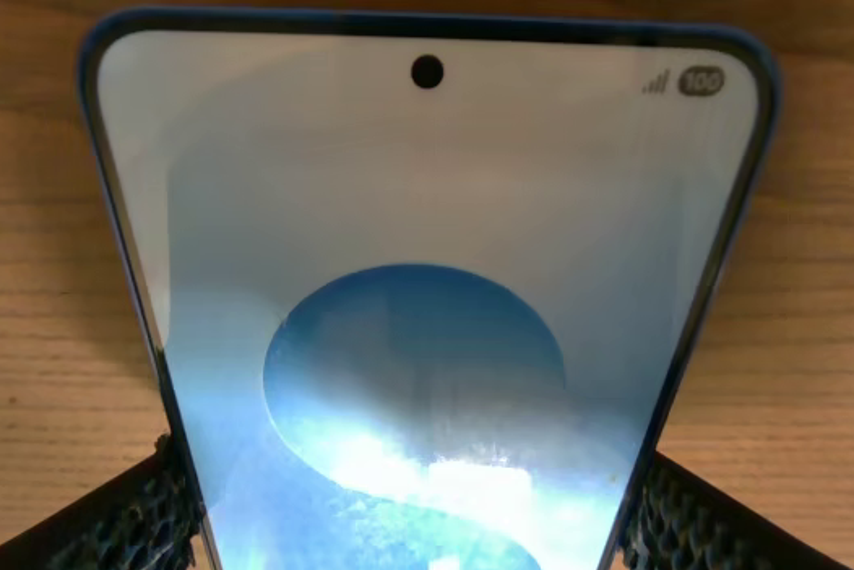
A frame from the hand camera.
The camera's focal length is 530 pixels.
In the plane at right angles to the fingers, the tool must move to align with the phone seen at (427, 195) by 0.1 in right and 2.1 in up.
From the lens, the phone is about 2.7 in away.
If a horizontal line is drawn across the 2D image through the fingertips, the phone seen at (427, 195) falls above it.
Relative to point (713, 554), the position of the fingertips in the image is higher.
